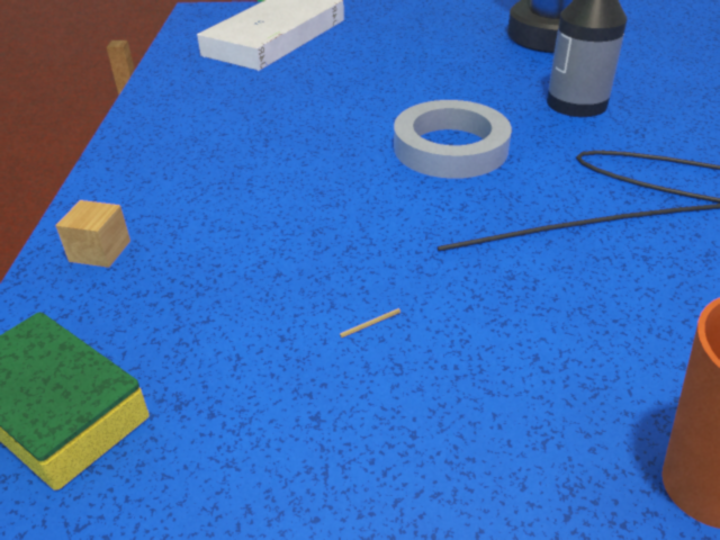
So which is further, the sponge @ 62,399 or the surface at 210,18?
surface at 210,18
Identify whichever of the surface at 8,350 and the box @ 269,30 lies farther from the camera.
box @ 269,30
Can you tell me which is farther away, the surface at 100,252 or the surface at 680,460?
surface at 100,252
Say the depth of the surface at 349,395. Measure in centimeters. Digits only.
44.6
